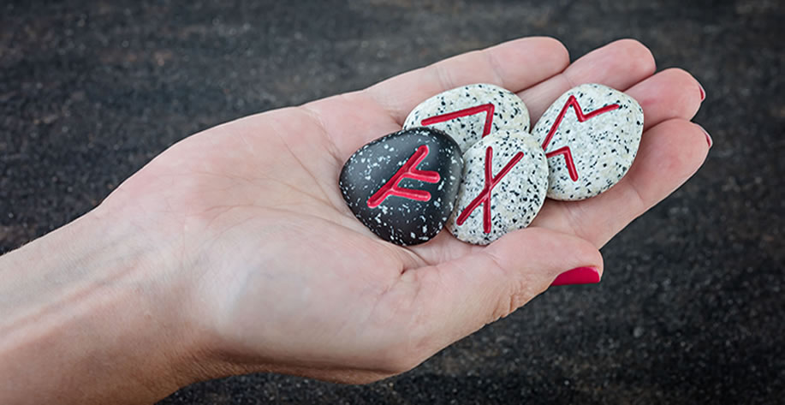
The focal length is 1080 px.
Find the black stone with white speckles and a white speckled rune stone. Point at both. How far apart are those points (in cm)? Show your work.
Black stone with white speckles: pixel (404, 184), depth ≈ 31.0 cm
White speckled rune stone: pixel (471, 113), depth ≈ 32.8 cm
Gap in the image plane ≈ 3.0 cm
Depth gap = 32.8 − 31.0 = 1.8 cm
Straight-line distance = √(gap in the image plane² + depth gap²) = √(3.0² + 1.8²) = 3.5 cm
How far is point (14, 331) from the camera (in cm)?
27.8
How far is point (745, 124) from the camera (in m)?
0.41
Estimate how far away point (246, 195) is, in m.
0.30
